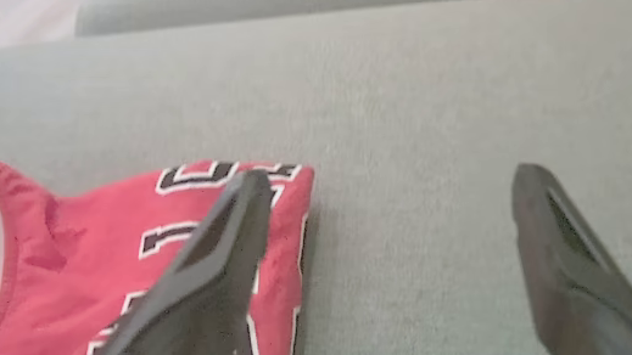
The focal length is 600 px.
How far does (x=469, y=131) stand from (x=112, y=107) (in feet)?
0.807

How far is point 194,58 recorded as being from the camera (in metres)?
0.466

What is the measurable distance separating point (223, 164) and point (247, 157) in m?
0.058

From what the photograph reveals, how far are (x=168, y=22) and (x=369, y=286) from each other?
53.9cm

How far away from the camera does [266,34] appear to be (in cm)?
48.4

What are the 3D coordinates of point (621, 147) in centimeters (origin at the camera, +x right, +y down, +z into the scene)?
(16.1, -1.5, 30.0)

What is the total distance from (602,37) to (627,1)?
71 millimetres

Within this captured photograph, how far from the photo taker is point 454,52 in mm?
399

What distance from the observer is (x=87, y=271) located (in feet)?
0.905

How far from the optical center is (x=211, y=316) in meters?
0.087

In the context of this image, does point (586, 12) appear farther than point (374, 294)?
Yes

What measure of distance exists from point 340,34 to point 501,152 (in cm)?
19.0

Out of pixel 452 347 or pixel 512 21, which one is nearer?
pixel 452 347

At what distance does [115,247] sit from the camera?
27.9 centimetres

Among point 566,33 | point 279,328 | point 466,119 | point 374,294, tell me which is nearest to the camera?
point 279,328

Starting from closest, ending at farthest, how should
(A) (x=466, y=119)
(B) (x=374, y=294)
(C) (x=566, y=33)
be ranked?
(B) (x=374, y=294)
(A) (x=466, y=119)
(C) (x=566, y=33)

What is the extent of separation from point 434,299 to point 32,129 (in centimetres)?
30.5

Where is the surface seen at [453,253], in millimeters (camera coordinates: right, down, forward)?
(63, 35, 272)

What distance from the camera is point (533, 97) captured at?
345mm

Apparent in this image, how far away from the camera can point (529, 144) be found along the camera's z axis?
0.313 m

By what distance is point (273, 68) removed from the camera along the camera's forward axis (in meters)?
0.427

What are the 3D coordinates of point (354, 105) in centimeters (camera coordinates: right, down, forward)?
(2.4, -4.5, 37.0)

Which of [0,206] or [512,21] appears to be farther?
[512,21]
